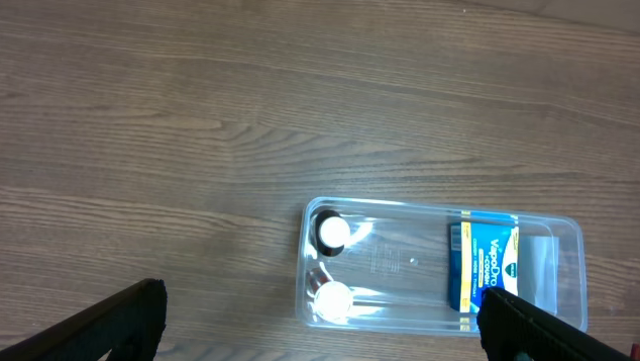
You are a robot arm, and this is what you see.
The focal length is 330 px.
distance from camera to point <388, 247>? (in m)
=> 0.442 meters
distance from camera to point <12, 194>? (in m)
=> 0.400 meters
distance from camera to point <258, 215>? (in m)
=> 0.429 meters
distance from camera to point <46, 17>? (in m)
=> 0.442 meters
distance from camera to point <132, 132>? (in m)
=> 0.429 meters
